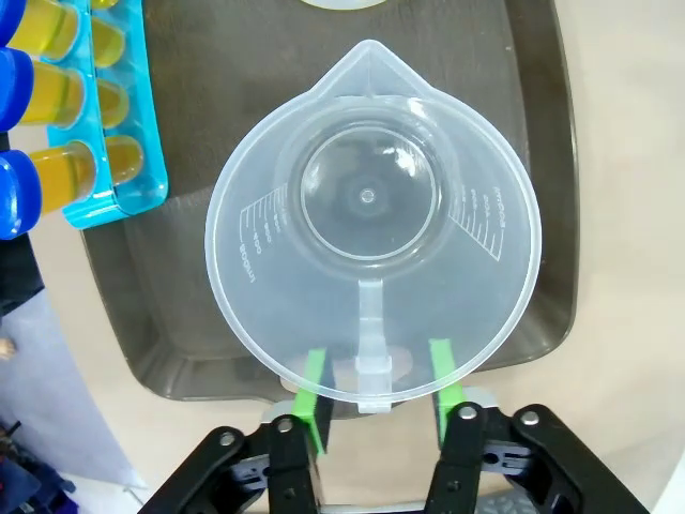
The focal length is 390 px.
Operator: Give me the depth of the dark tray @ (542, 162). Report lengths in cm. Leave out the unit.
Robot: 19.6
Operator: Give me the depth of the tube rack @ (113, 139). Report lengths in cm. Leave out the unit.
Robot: 16.5
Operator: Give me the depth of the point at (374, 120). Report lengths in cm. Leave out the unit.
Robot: 18.3
